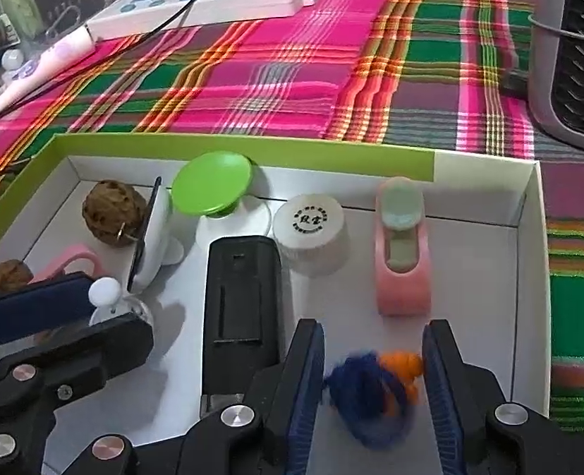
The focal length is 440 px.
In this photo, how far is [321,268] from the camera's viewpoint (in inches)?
6.18

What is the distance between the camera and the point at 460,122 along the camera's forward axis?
203mm

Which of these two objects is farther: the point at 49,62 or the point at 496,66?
the point at 49,62

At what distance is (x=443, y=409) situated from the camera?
0.272 feet

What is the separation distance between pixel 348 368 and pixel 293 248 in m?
0.05

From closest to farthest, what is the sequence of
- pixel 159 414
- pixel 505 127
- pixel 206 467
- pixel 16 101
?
pixel 206 467
pixel 159 414
pixel 505 127
pixel 16 101

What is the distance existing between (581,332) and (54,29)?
0.63 meters

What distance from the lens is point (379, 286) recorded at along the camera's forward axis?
134mm

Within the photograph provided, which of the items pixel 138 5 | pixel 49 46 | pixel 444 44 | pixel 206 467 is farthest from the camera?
pixel 49 46

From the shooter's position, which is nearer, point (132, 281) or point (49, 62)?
point (132, 281)

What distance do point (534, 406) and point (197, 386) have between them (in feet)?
0.35

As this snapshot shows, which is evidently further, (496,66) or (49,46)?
(49,46)

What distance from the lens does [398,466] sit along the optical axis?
0.369 ft

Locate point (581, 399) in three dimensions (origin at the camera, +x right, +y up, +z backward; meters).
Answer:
(0.090, -0.054, -0.109)

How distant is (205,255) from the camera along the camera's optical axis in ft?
0.59

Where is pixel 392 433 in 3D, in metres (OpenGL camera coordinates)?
(0.027, -0.057, -0.115)

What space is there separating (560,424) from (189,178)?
15.9cm

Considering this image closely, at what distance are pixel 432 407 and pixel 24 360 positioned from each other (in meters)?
0.11

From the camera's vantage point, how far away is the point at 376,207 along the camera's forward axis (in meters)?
0.15

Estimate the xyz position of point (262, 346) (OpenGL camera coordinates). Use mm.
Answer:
(-10, -33, -127)

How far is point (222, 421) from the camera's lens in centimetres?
8.1

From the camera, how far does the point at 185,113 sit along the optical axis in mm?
260

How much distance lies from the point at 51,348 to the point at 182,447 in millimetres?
58
